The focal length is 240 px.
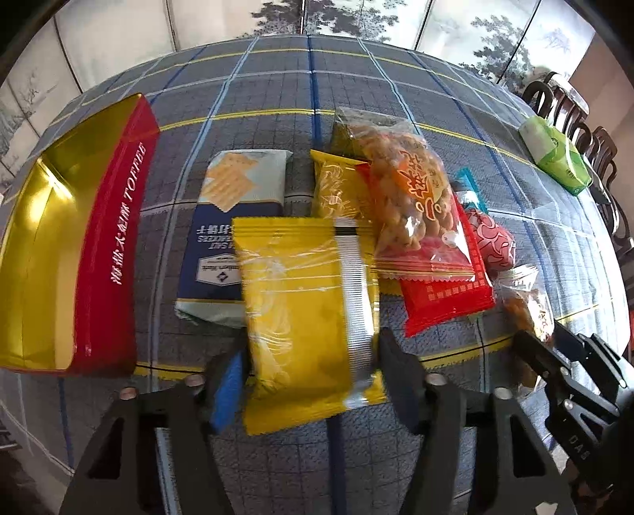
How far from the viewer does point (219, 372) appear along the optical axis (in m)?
0.08

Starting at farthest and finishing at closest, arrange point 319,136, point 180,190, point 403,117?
point 403,117, point 319,136, point 180,190

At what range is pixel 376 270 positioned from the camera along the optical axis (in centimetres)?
11.0

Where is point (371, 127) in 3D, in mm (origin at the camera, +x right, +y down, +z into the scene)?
(35, -89, 132)

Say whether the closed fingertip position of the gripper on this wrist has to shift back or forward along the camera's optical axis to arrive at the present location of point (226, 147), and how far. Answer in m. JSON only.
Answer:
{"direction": "forward", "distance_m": 0.041}

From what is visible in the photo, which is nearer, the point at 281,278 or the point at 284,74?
the point at 281,278

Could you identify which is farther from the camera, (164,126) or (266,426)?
(164,126)

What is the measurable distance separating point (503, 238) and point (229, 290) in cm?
17.6

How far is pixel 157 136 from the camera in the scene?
0.17 metres

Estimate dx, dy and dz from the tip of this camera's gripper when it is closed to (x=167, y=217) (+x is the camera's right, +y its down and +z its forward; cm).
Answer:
(-10.3, -7.1, 1.4)

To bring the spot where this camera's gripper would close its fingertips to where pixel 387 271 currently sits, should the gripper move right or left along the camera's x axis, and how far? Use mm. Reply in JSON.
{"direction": "right", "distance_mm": 34}

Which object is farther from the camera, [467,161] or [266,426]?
[467,161]

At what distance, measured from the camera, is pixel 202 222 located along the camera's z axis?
0.419 feet

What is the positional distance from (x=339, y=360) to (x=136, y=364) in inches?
4.67

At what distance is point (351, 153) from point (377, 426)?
6.91 inches

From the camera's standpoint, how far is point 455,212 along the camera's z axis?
0.11 m

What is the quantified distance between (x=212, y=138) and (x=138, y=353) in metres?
0.18

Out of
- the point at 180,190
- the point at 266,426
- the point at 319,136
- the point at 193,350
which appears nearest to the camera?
the point at 266,426

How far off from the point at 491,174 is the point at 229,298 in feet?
0.88

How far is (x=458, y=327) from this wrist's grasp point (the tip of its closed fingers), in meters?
0.09

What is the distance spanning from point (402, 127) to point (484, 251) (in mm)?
104

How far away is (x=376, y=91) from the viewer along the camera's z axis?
226mm

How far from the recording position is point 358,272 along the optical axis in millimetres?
107

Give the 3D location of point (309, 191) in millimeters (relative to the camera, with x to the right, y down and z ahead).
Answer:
(-5, -52, 158)

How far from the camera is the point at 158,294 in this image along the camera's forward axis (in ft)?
0.41

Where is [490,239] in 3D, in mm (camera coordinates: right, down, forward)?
(116, -20, 131)

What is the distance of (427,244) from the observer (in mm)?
105
